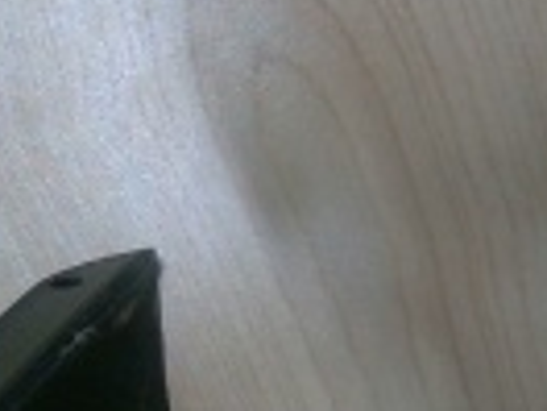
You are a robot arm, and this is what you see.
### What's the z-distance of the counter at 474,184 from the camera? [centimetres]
Around 13.4 cm

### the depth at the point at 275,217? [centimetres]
Around 13.9 cm

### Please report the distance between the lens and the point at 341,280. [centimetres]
Around 14.1 cm

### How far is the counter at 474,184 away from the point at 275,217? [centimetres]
Around 3.1 cm

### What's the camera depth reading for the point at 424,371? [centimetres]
Around 14.3 cm

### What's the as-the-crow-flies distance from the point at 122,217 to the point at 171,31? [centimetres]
Around 2.9 cm

